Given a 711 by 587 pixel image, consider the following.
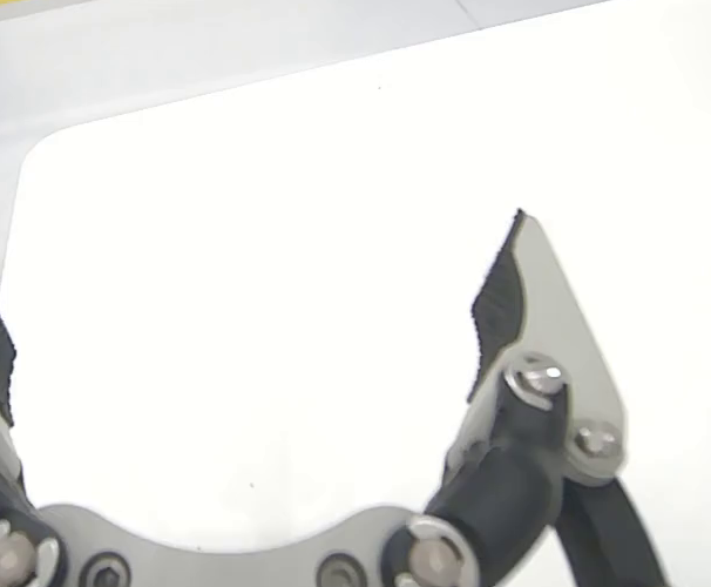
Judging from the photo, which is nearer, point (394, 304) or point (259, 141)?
point (394, 304)

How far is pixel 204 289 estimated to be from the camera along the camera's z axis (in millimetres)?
250

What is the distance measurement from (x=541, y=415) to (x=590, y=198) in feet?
0.688

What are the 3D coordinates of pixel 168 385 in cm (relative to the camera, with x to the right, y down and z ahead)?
(-7.4, 3.8, 22.5)

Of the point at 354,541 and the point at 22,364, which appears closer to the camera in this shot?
the point at 354,541

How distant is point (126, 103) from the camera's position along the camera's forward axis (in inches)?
52.43

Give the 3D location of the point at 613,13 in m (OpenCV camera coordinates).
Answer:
(0.170, -0.181, 0.373)

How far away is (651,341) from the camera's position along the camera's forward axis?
236mm

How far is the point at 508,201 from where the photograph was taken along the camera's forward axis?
0.904ft

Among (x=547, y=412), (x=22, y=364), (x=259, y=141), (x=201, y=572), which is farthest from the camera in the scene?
(x=259, y=141)

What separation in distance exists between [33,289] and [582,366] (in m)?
0.240

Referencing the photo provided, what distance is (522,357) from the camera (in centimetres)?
9.9

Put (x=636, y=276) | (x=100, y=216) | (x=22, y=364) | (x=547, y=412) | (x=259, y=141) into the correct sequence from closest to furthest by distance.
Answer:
(x=547, y=412), (x=22, y=364), (x=636, y=276), (x=100, y=216), (x=259, y=141)

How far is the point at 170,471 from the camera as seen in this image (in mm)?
207

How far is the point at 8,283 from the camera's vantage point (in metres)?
0.253

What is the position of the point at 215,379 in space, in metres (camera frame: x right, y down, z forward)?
(-0.055, 0.035, 0.227)

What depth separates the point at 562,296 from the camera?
11.3 centimetres

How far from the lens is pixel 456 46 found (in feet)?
1.164

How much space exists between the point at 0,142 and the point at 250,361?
55.14 inches

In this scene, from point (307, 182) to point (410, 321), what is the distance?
0.300 ft

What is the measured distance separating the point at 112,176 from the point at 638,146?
27.5 cm

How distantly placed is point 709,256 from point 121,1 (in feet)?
6.131

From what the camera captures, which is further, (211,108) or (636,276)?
(211,108)
